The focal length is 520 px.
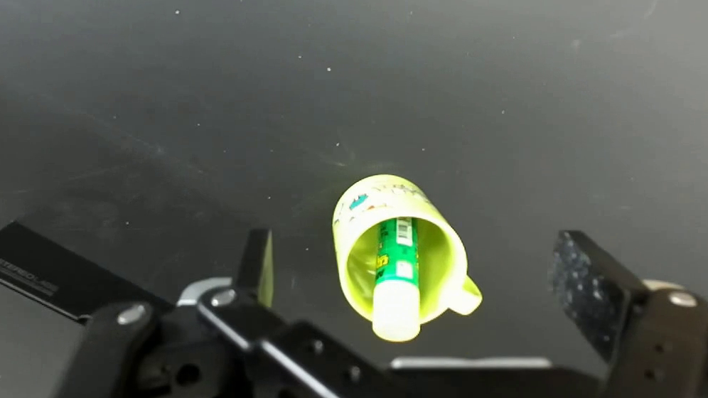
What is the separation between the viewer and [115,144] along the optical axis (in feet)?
1.312

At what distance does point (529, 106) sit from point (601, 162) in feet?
0.263

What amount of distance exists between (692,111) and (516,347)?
0.247m

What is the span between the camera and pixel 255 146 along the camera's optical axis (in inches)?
16.26

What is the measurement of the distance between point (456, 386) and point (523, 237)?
0.391 meters

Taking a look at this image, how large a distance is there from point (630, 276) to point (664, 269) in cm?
40.9

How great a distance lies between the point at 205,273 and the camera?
1.446 feet

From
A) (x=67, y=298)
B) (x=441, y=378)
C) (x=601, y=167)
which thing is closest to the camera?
(x=441, y=378)

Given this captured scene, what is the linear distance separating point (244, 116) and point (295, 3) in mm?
94

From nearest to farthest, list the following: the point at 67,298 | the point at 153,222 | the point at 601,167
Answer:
the point at 67,298
the point at 153,222
the point at 601,167

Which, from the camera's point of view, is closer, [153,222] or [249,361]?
[249,361]

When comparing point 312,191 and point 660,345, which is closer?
point 660,345

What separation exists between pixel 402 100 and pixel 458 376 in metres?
0.337

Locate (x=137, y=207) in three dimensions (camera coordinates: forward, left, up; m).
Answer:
(0.417, 0.178, -0.007)

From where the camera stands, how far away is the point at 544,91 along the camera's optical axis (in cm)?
42.5

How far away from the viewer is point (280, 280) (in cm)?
45.1

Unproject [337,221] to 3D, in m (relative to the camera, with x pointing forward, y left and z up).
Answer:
(0.403, 0.013, -0.017)

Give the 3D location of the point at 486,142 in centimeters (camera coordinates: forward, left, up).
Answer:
(43.3, -10.7, 4.6)

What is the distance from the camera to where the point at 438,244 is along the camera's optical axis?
0.397 meters

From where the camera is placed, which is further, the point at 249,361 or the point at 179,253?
the point at 179,253

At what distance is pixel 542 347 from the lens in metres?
0.496

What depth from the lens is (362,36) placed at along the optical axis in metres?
0.396

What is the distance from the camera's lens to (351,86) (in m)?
0.407
